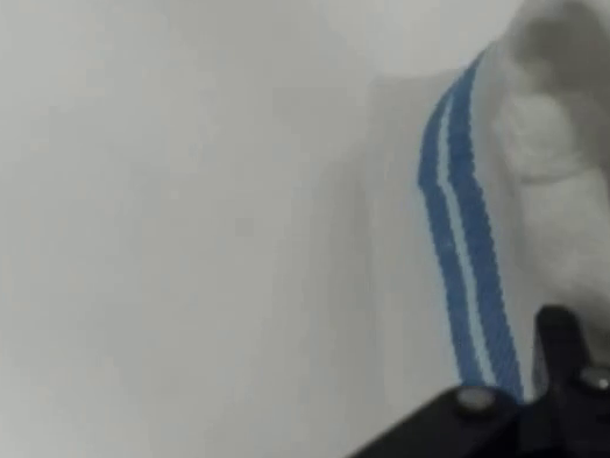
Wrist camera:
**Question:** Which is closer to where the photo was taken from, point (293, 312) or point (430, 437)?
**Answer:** Point (430, 437) is closest.

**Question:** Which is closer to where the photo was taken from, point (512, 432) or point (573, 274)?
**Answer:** Point (512, 432) is closest.

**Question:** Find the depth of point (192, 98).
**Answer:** 29.8 centimetres from the camera.

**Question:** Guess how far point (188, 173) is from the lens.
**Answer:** About 29.9 centimetres from the camera.

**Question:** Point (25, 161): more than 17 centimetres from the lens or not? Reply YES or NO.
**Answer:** YES

